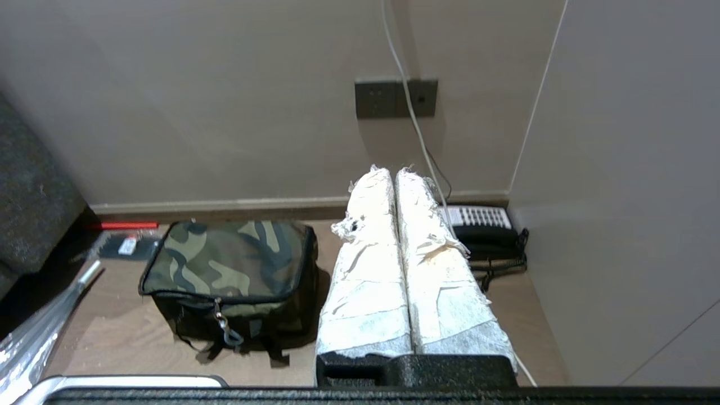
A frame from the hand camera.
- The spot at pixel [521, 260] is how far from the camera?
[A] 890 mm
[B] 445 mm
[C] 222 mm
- [A]
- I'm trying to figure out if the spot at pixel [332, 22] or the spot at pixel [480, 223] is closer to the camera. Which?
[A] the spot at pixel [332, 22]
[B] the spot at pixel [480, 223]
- [A]
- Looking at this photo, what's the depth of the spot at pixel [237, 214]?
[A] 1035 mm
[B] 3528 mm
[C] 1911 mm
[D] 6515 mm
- [A]
